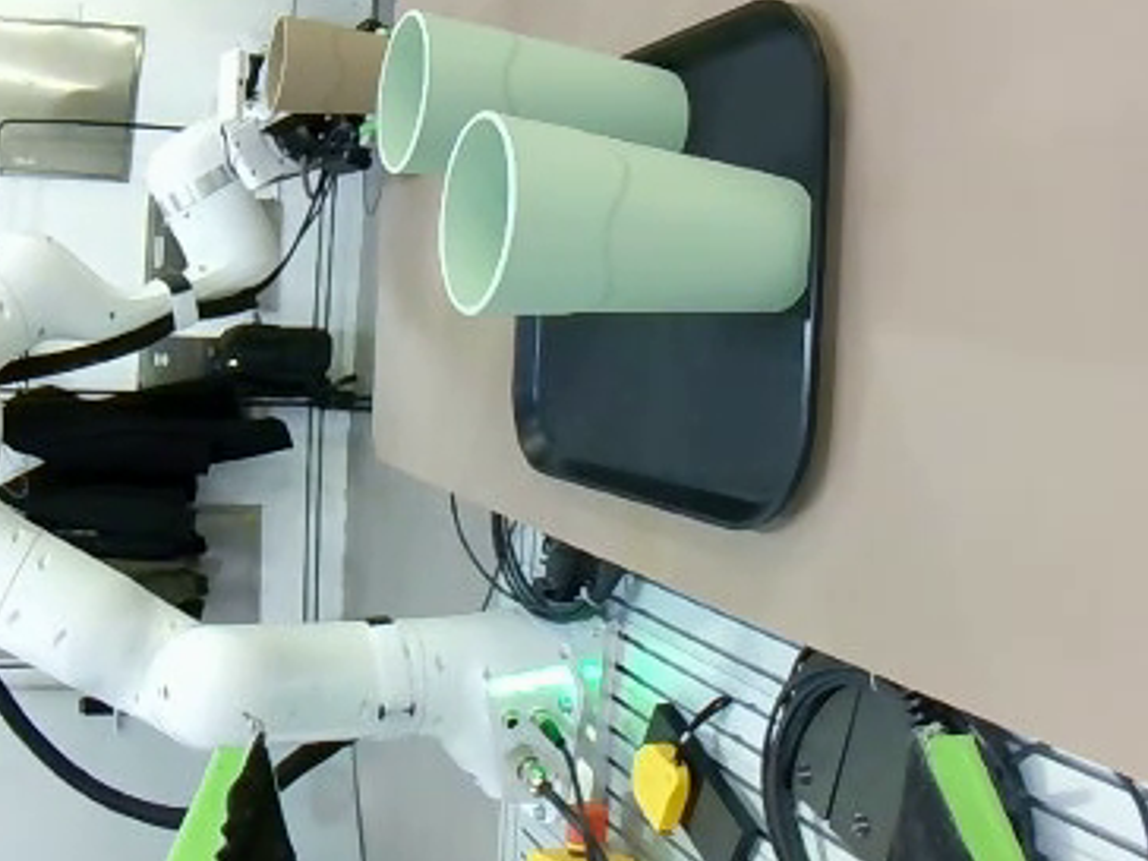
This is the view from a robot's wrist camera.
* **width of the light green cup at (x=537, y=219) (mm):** 72
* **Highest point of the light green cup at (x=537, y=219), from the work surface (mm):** 162
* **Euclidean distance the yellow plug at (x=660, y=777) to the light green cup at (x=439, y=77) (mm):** 563
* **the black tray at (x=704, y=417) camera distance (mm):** 605
